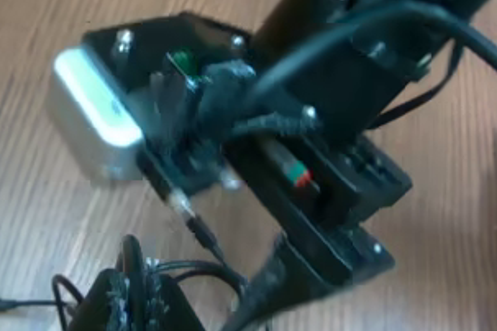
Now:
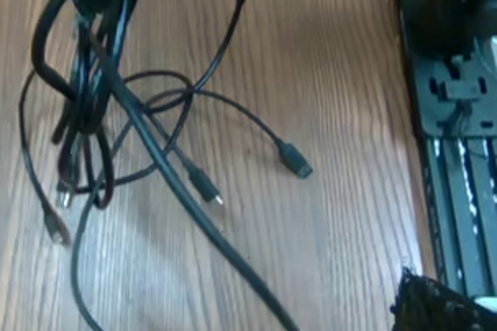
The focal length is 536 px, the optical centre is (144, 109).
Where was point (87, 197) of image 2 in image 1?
out of view
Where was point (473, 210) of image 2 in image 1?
out of view
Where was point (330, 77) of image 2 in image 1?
[425, 294]
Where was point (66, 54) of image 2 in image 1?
hidden
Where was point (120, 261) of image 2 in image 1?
out of view
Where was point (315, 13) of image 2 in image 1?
[420, 217]
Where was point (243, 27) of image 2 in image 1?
hidden
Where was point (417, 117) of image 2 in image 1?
out of view
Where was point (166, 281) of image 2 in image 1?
out of view
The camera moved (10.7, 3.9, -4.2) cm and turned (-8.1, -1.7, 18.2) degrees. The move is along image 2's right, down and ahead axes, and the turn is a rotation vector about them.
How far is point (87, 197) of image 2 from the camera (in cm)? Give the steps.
Same point in image 1: out of view, so can't triangulate
Depth by eye ≈ 48.0 cm
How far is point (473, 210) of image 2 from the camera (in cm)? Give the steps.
Same point in image 1: out of view, so can't triangulate
Depth by eye ≈ 43.0 cm
